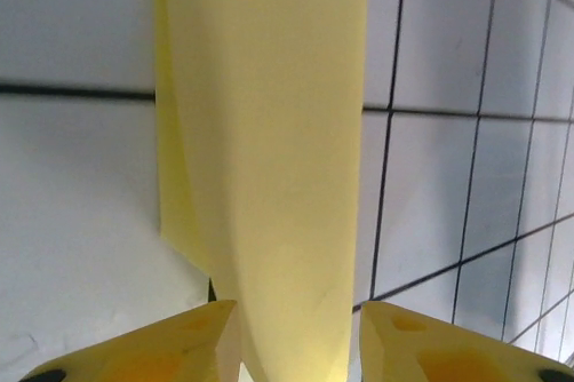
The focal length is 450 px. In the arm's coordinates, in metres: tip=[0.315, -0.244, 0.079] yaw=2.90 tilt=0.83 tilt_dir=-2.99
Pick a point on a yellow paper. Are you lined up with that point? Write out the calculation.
Yellow paper: at (262, 40)
Going straight down, the gripper lands at: (141, 239)
Offset right in the image ≈ 0.048 m
Offset up in the image ≈ 0.062 m
Image right, in the arm's axes = (cos(yaw), sin(yaw)) = (cos(2.90), sin(2.90)) = (-0.971, 0.239)
Image up, in the arm's axes = (-sin(yaw), cos(yaw)) = (-0.239, -0.971)
Move = offset right × image right + offset up × image up = 0.048 × (-0.971, 0.239) + 0.062 × (-0.239, -0.971) = (-0.061, -0.049) m
Goal = tip + move = (0.315, -0.244) + (-0.061, -0.049) = (0.254, -0.293) m
Length of the move = √((-0.061)² + (-0.049)²) = 0.078 m
Lined up (within 0.02 m)? 0.078 ≥ 0.02, so no
